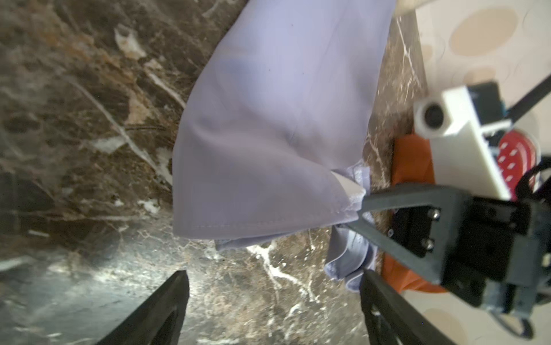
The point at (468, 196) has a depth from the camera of 13.7 centimeters.
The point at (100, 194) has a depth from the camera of 11.1 centimeters.
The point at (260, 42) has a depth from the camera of 16.5 centimeters.
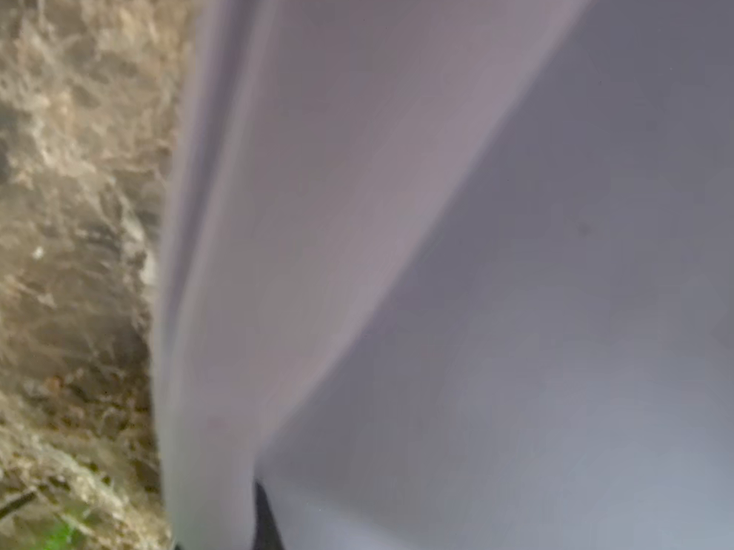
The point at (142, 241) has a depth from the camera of 8.0 centimeters.
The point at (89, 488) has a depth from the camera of 9.8 centimeters.
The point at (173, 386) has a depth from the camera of 8.9 centimeters.
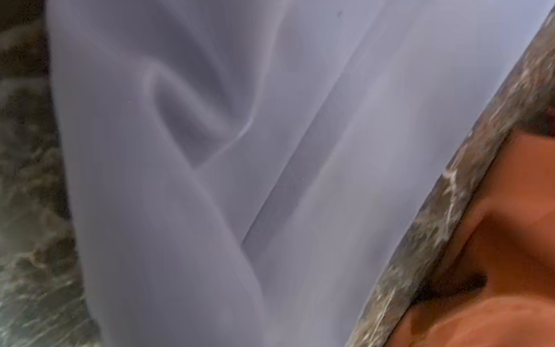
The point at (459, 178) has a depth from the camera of 37.1 centimeters.
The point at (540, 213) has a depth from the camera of 42.2 centimeters.
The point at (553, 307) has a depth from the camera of 44.8 centimeters.
